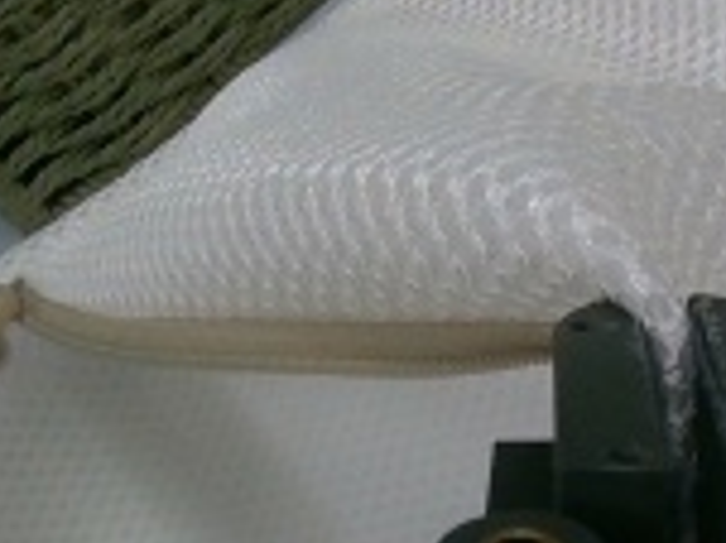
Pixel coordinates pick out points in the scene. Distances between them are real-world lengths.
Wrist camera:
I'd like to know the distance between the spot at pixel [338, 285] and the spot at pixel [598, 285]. 4.1 cm
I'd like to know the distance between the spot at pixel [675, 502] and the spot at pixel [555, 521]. 1.0 cm
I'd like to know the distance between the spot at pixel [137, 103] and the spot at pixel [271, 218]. 15.6 cm
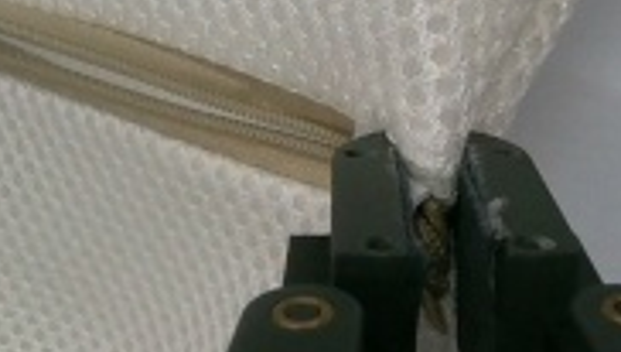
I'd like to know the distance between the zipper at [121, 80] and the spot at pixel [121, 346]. 5.1 cm
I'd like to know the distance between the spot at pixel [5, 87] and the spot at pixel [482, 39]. 9.3 cm
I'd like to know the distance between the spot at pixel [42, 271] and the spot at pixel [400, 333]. 9.8 cm
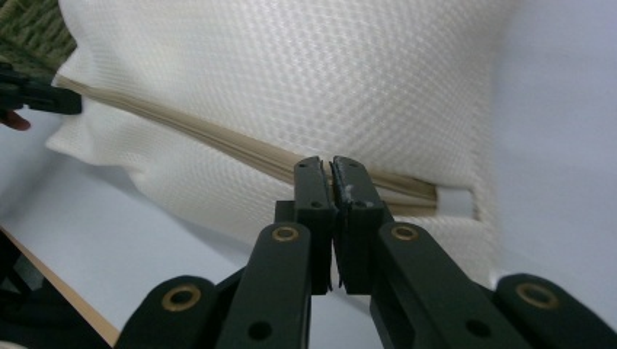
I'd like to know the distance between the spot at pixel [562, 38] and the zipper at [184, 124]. 23.9 cm
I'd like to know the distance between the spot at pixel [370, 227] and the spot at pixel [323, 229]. 1.1 cm
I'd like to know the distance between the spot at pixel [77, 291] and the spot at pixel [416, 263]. 34.0 cm
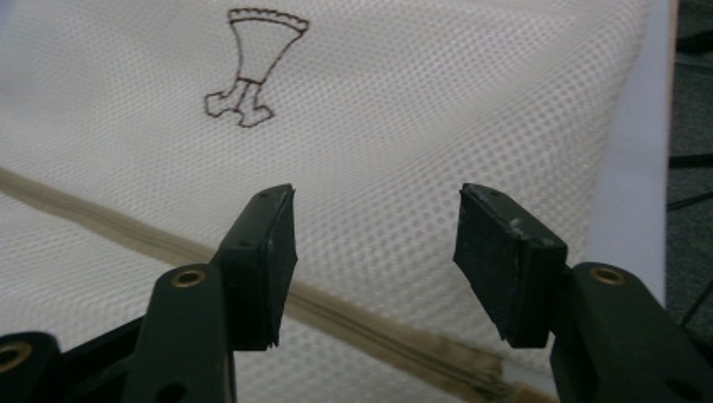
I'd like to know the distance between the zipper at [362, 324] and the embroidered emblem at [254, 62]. 16.1 cm
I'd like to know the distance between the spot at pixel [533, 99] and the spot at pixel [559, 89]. 1.2 cm
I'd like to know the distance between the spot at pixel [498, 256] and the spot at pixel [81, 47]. 28.4 cm
